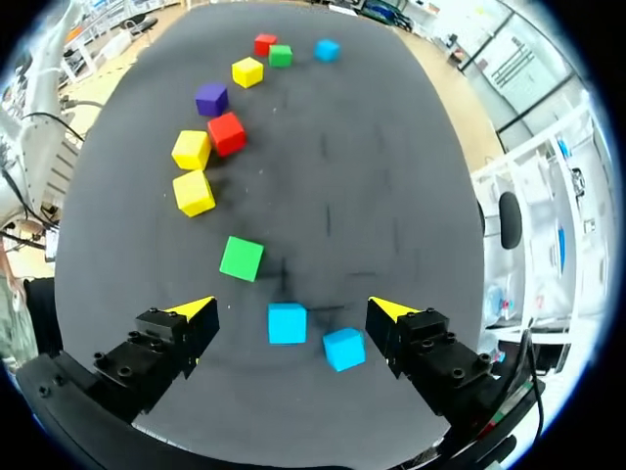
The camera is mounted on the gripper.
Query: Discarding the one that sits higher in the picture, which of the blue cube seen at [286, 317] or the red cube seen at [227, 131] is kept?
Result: The blue cube.
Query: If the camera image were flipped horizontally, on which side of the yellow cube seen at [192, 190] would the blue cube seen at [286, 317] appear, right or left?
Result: Left.
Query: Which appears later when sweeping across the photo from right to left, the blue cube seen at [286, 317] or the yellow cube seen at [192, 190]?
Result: The yellow cube.
